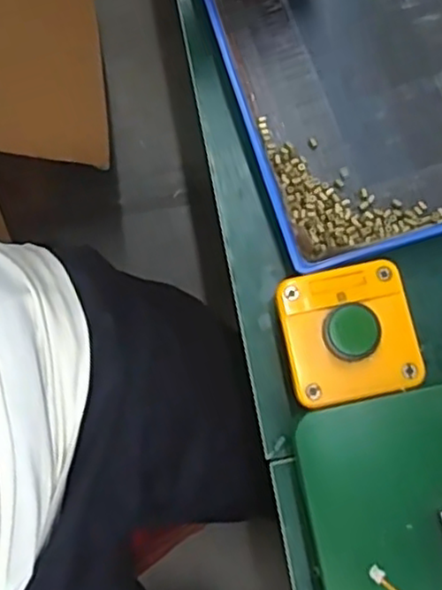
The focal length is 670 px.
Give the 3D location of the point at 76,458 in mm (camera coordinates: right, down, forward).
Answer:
(-106, 116, 529)

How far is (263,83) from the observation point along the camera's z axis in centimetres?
42.9

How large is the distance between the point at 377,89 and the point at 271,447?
234mm

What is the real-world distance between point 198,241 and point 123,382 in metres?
0.669

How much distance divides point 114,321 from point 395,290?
10.89 inches

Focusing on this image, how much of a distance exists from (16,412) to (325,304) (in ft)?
0.817

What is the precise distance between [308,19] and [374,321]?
221mm

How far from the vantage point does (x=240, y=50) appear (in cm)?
42.8

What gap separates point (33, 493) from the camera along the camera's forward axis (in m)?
0.487

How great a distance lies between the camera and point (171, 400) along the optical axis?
584 millimetres

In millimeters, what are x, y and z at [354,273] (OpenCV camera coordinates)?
(72, -13, 360)

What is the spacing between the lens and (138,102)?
1.177 meters

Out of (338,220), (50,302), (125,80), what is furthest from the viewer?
(125,80)

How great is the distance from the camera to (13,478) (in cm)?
47.6

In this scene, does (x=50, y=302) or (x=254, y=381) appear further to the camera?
(x=50, y=302)

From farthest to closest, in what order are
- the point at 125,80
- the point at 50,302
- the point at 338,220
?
1. the point at 125,80
2. the point at 50,302
3. the point at 338,220

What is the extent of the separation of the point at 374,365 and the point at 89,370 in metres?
0.262

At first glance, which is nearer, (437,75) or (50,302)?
(437,75)

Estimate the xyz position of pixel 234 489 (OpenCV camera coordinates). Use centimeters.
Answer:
(1.3, 16.1, 61.5)

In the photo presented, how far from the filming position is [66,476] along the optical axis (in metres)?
0.523

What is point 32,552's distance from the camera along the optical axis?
1.574 ft

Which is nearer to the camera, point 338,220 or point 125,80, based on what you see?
point 338,220

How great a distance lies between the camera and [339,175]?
0.418m
